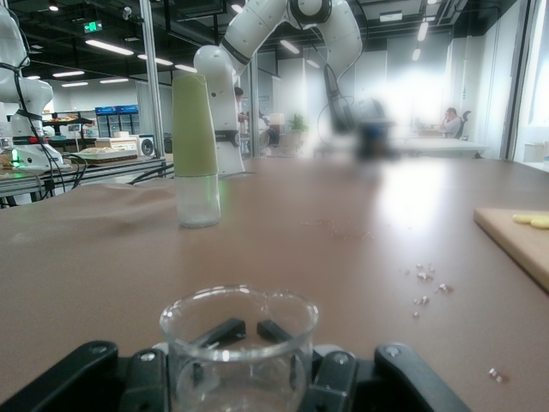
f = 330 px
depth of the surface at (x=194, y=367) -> 106 mm
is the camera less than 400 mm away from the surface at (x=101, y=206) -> No
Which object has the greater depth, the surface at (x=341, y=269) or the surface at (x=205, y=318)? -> The surface at (x=341, y=269)
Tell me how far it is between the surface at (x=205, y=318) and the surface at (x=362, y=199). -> 626 mm
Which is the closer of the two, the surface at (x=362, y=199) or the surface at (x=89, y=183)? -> The surface at (x=362, y=199)
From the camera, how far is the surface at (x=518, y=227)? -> 440 mm
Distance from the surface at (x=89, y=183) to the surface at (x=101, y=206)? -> 1041 mm
